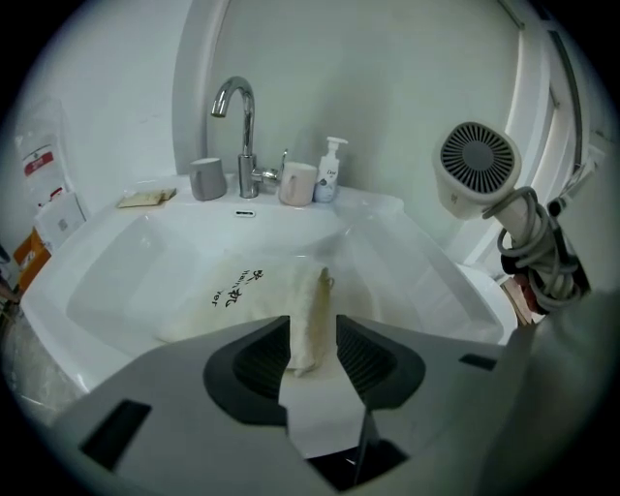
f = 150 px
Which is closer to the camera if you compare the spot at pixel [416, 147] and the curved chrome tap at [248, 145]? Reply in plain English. Looks like the curved chrome tap at [248, 145].
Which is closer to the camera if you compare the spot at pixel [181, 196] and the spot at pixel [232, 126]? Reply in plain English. Looks like the spot at pixel [181, 196].
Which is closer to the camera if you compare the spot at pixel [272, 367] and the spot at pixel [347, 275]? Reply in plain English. Looks like the spot at pixel [272, 367].
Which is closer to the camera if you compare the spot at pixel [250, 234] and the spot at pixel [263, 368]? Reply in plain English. Looks like the spot at pixel [263, 368].
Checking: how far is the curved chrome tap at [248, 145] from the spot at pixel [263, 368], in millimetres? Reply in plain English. Roughly 389 millimetres.
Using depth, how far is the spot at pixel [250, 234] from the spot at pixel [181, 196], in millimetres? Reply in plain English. Somewhere around 240 millimetres.
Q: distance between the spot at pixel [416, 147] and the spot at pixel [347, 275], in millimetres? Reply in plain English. Somewhere around 607 millimetres.
